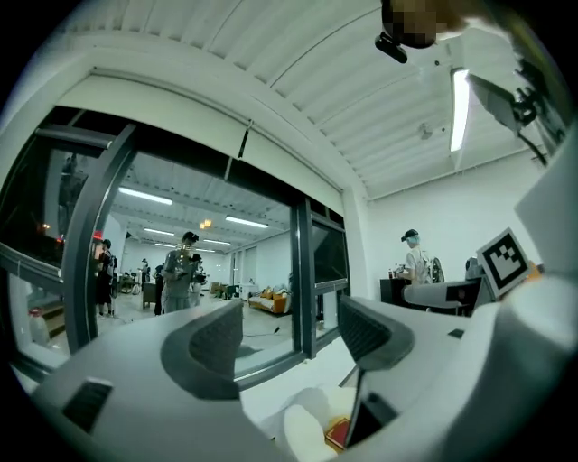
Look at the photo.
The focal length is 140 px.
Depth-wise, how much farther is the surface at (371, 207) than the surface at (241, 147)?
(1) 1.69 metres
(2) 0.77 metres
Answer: (1) 1.69 metres
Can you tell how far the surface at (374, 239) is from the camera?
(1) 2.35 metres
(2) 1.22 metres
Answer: (1) 2.35 metres
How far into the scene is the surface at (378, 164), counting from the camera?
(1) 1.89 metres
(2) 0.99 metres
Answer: (1) 1.89 metres
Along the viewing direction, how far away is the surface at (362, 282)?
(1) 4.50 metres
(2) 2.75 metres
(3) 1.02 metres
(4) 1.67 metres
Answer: (4) 1.67 metres
